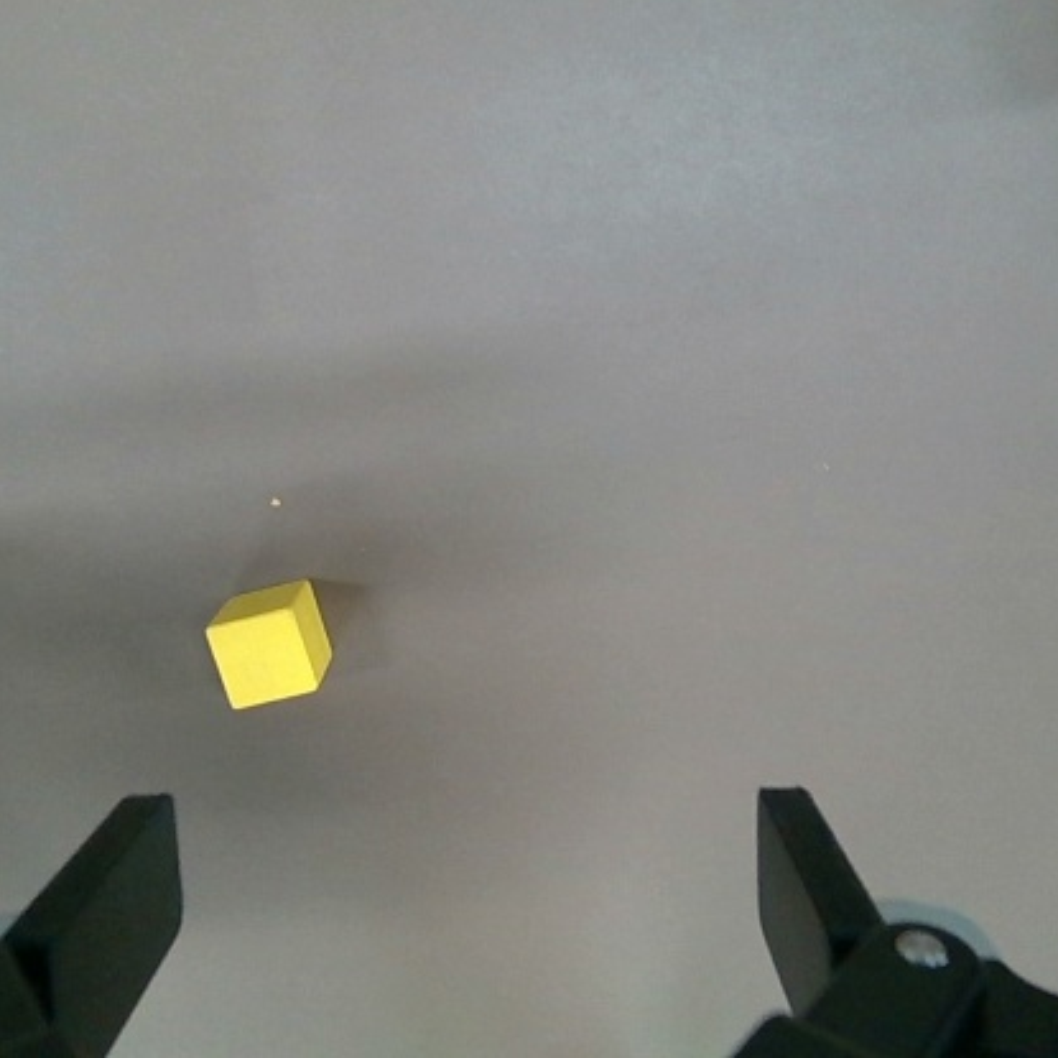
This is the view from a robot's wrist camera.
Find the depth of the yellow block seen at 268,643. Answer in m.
Around 0.517m
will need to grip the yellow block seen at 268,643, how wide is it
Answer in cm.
Around 5.8cm
